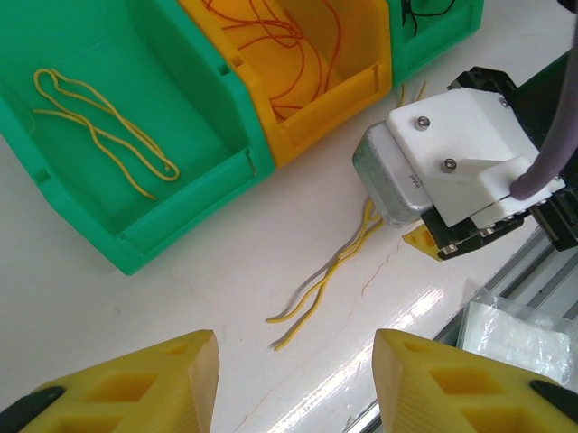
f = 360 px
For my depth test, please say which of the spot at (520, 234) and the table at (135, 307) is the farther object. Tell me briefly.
The spot at (520, 234) lies farther out.
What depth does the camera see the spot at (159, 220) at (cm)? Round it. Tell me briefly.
Roughly 21 centimeters from the viewpoint.
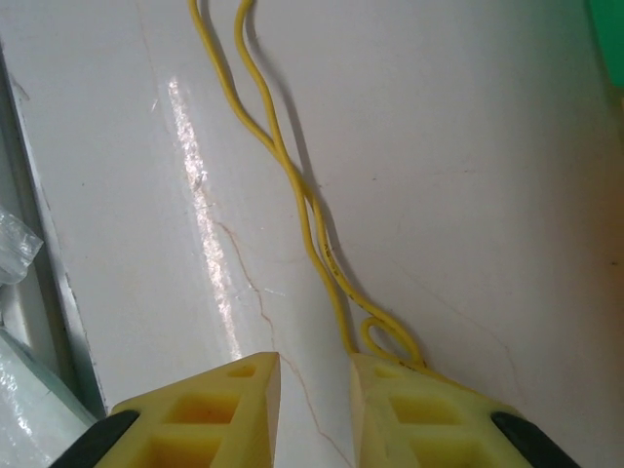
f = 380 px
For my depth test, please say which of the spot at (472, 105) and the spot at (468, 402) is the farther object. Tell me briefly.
The spot at (472, 105) lies farther out.
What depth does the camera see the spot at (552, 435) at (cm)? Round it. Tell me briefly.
Roughly 12 centimeters from the viewpoint.
